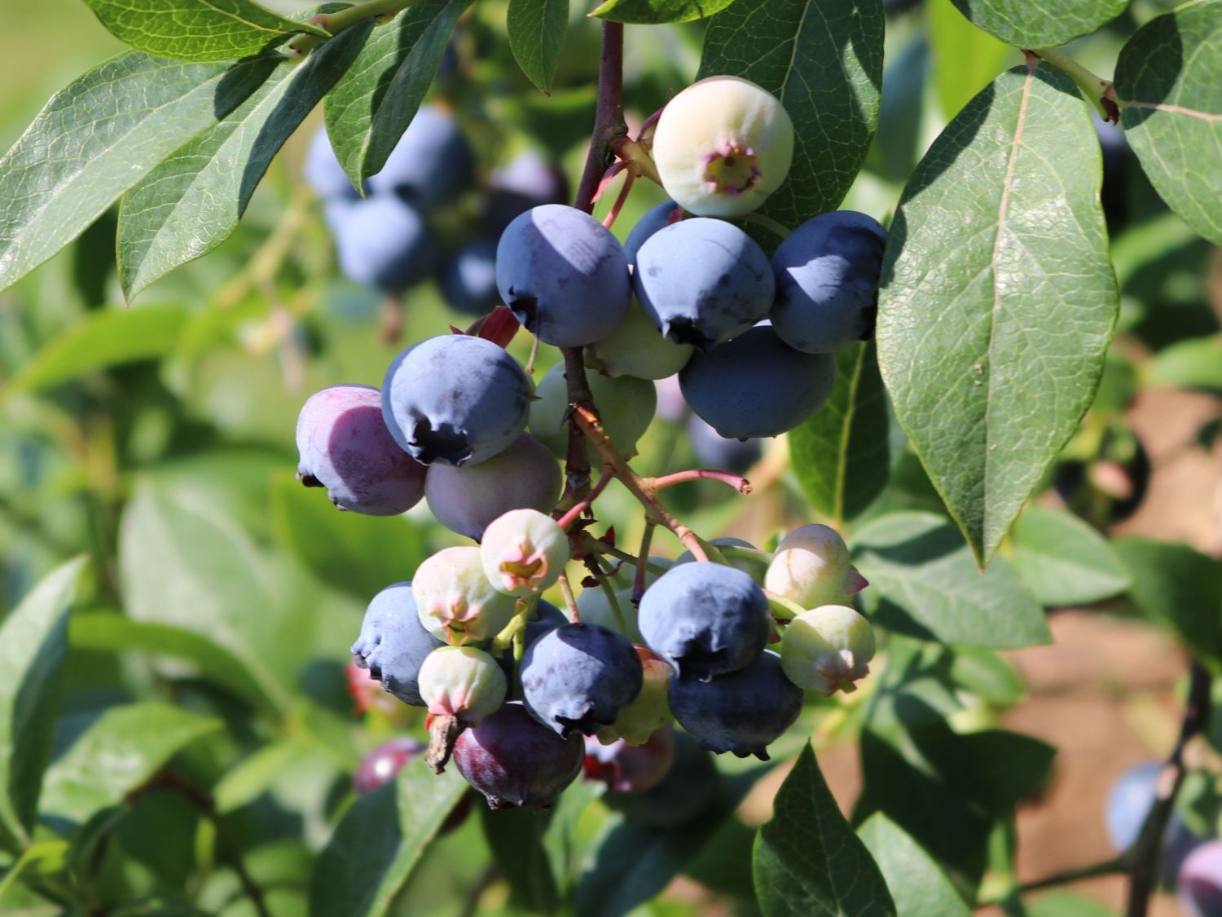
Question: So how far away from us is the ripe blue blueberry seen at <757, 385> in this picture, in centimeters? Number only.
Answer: 20.4

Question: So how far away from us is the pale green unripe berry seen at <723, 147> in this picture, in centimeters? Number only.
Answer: 19.6

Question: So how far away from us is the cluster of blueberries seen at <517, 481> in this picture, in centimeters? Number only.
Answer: 20.4

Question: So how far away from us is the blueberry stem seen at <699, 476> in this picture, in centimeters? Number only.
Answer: 21.3

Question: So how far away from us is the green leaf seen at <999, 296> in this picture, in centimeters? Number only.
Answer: 19.4

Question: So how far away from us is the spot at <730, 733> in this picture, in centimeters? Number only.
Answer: 19.9

